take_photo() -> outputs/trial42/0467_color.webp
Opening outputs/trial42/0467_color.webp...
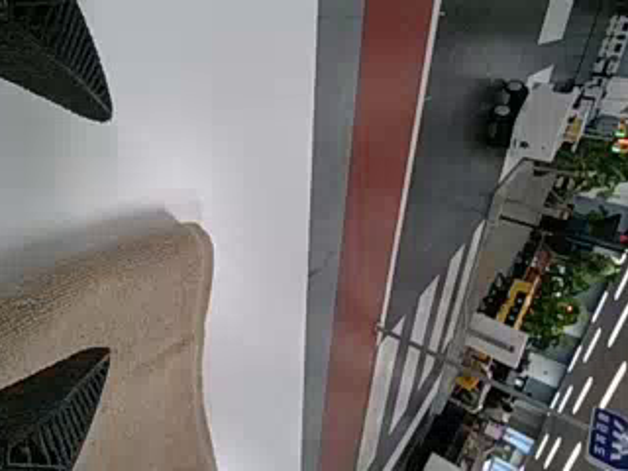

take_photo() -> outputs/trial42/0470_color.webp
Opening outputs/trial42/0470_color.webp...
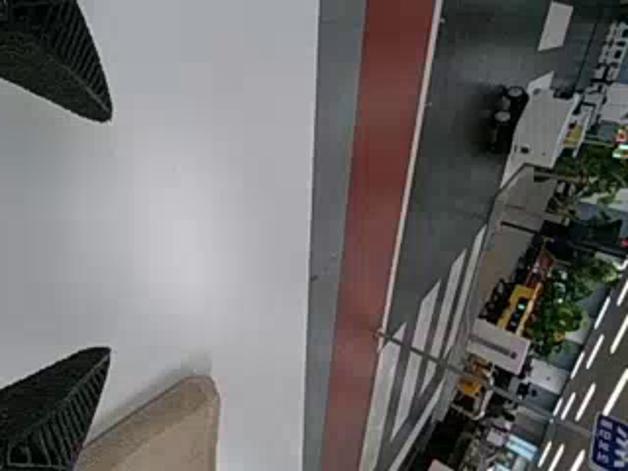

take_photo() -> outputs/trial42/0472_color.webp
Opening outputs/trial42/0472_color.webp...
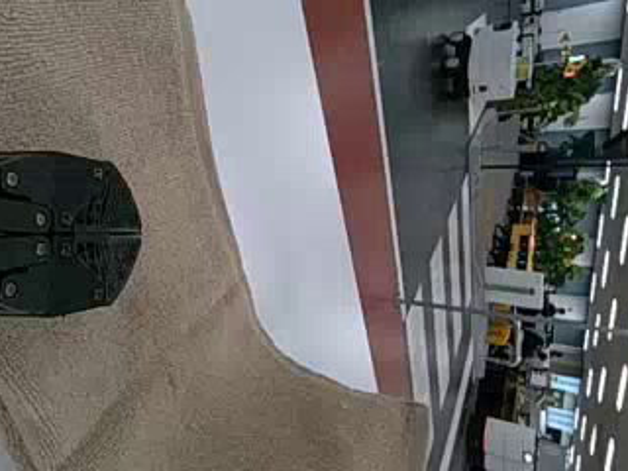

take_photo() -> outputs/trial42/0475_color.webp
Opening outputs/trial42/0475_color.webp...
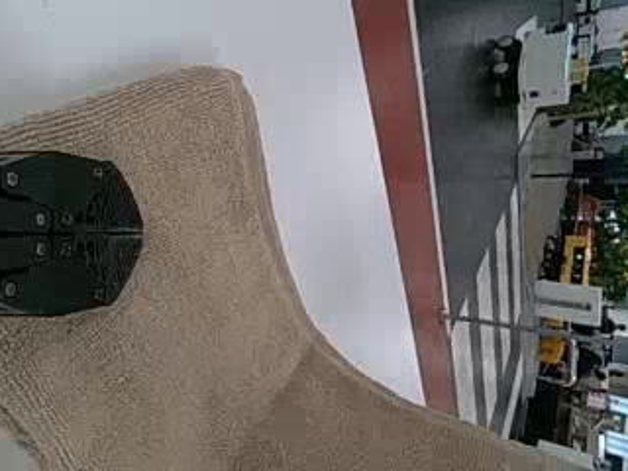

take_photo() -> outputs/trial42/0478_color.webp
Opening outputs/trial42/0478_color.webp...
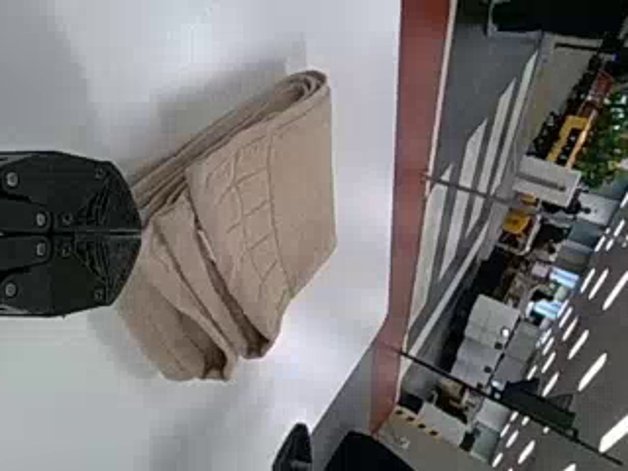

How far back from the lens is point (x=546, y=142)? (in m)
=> about 8.28 m
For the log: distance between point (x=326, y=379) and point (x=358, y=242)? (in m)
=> about 0.26 m
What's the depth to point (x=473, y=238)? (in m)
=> about 7.23 m
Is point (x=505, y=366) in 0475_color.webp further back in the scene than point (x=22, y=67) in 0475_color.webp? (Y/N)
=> Y
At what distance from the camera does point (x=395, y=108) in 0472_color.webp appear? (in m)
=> about 3.33 m
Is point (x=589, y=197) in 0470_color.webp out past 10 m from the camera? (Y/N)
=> N
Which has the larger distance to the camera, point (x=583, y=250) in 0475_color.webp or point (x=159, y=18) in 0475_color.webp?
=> point (x=583, y=250) in 0475_color.webp
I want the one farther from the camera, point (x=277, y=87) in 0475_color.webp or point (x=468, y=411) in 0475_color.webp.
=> point (x=468, y=411) in 0475_color.webp
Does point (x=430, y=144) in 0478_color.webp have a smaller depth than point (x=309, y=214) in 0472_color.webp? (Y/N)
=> N
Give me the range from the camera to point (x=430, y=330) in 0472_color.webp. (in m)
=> about 4.82 m
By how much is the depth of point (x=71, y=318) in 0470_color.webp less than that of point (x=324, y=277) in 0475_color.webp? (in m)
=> 0.10 m
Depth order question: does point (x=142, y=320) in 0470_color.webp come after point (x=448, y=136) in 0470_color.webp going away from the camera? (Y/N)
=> N
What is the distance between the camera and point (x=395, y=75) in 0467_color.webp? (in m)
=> about 2.42 m
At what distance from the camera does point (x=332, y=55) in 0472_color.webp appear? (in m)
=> about 2.29 m
